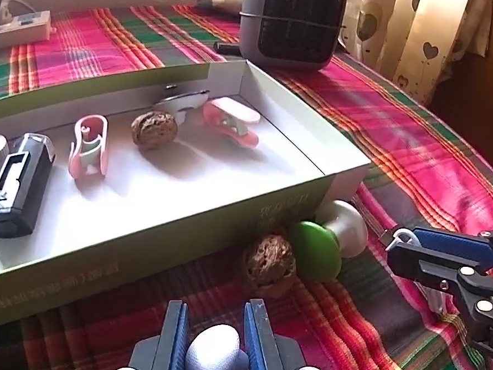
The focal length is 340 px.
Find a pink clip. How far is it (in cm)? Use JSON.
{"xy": [225, 116], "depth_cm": 23.0}
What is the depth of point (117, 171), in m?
0.204
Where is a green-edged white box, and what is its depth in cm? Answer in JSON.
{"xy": [182, 201], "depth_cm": 19.6}
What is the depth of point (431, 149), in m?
0.306
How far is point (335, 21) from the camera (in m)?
0.318
